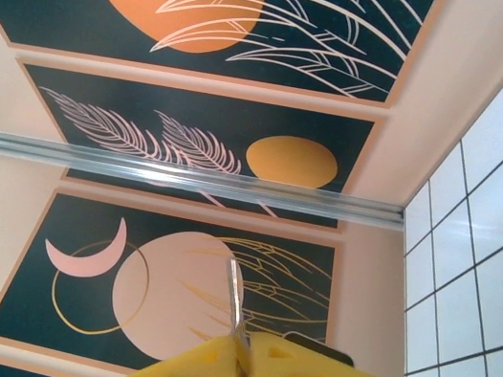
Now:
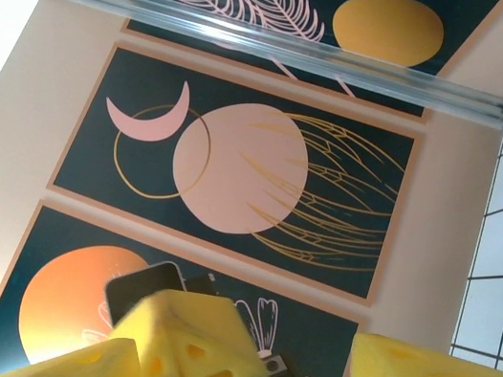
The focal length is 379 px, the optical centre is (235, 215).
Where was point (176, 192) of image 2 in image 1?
[116, 325]
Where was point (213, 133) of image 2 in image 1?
[151, 263]
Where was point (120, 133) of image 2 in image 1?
[58, 272]
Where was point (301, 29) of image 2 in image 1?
[222, 165]
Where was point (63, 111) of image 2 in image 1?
[1, 256]
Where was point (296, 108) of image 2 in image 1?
[227, 232]
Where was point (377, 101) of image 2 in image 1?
[297, 219]
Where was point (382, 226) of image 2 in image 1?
[321, 333]
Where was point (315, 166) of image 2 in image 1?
[249, 283]
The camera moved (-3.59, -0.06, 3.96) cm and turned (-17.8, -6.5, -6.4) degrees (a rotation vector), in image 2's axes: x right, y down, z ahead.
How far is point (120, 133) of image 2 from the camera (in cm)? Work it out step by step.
In image 1: (58, 272)
Lens distortion: small
Corrected for the turn = (58, 272) rotated by (17.8, 6.5, 6.4) degrees = (108, 136)
Parallax in x = 108 - 120 = -12 px
Pixels from centre = 108 - 235 = -127 px
Depth = (focal length * move right - pixels from centre * move ahead) / parallax = (379 * (-3.59) - (-127) * 3.96) / (-12) = (-1360.61 - (-502.92)) / (-12) = -857.69 / (-12) = 71.5 cm
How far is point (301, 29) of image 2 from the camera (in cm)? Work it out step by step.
In image 1: (222, 165)
Lens distortion: small
Corrected for the turn = (222, 165) rotated by (17.8, 6.5, 6.4) degrees = (279, 37)
Parallax in x = 279 - 301 = -22 px
Pixels from centre = 279 - 235 = 44 px
Depth = (focal length * move right - pixels from centre * move ahead) / parallax = (379 * (-3.59) - 44 * 3.96) / (-22) = (-1360.61 - 174.24) / (-22) = -1534.85 / (-22) = 69.8 cm
